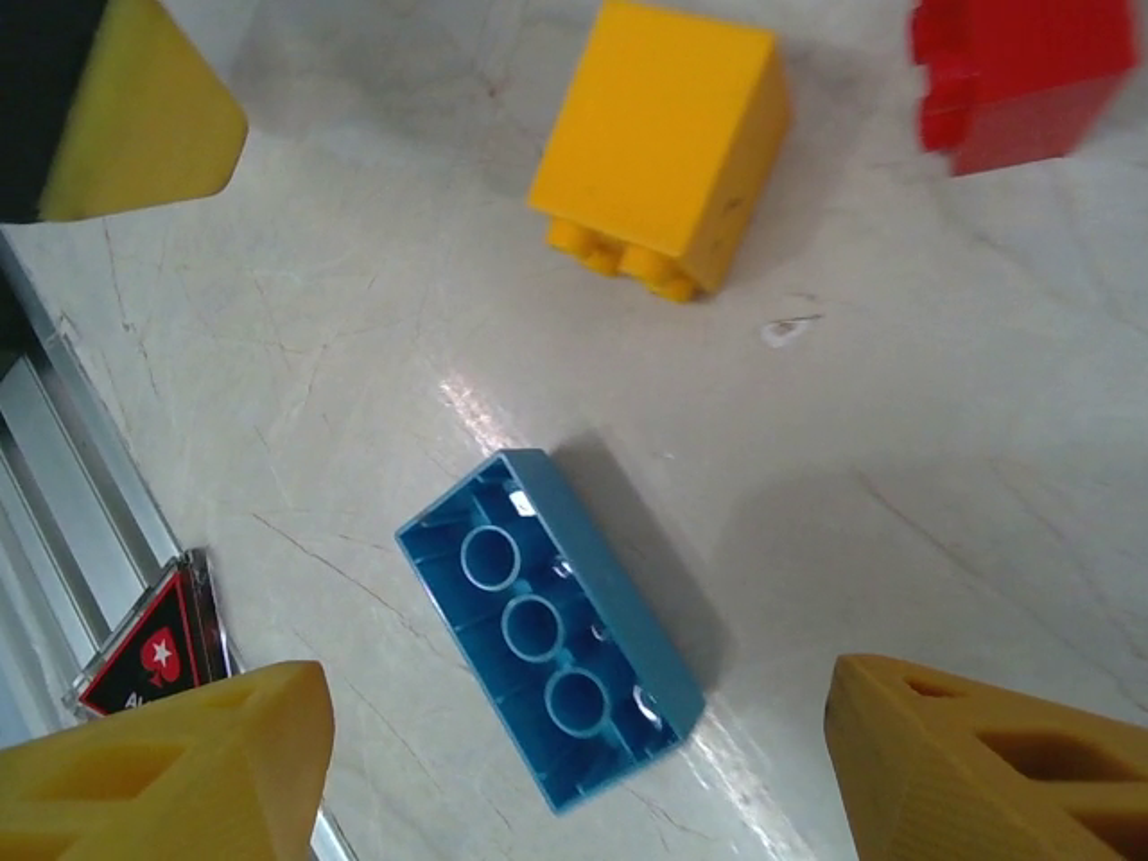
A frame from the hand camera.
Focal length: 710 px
A point further along the ray from the blue lego at column 596, row 698 past the red lego at column 1023, row 72 lies on which side of the red lego at column 1023, row 72, left or right? -> right
Cropping steadily from the left border, which object starts losing pixels first: the yellow lego at column 671, row 126 or the red lego at column 1023, row 72? -> the yellow lego
